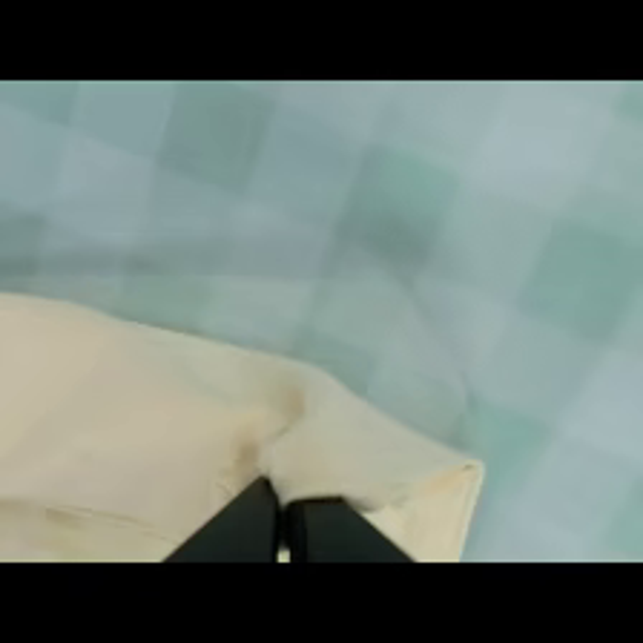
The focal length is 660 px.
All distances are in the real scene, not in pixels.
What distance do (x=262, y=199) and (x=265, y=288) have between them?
0.04m

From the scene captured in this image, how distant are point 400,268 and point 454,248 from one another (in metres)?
0.02

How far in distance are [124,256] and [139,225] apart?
0.051 feet

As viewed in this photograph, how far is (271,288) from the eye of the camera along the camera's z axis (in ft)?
0.91

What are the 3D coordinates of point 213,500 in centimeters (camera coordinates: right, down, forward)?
(-2.7, 6.0, 27.6)

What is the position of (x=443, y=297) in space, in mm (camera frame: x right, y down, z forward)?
(67, -25, 267)

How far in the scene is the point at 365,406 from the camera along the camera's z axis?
0.28 meters

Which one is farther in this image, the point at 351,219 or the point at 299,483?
the point at 351,219

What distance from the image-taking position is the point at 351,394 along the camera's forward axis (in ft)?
0.94

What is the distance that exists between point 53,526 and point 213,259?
0.14 m

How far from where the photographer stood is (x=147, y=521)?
0.927 feet

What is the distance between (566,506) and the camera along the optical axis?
0.938 feet

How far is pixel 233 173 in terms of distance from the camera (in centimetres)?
26.5

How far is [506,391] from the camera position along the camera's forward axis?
27.5 cm

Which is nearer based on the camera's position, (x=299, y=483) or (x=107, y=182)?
(x=299, y=483)

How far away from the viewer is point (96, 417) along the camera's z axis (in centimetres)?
27.5

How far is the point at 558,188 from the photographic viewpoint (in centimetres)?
24.8

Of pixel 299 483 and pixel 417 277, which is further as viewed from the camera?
pixel 417 277

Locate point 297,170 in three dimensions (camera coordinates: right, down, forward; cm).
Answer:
(0.7, -7.4, 26.1)

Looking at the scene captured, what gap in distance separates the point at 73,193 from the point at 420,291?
5.92 inches

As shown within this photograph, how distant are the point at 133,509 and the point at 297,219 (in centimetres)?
14.1
